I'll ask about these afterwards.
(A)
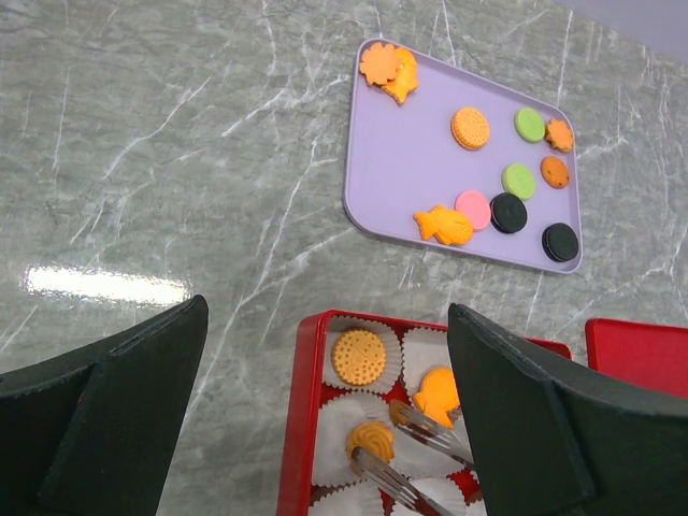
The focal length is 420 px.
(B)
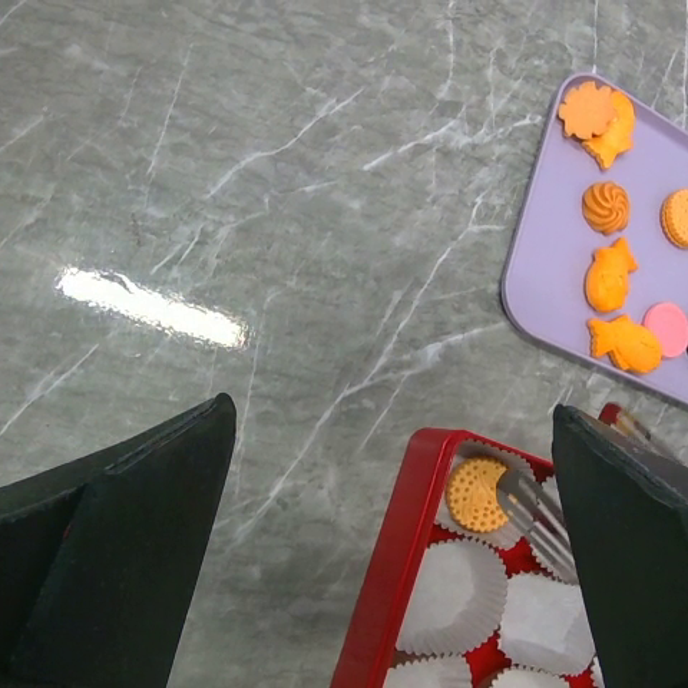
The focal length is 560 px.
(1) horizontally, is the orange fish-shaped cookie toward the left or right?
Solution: right
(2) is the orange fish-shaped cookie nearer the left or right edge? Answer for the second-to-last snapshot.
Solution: right
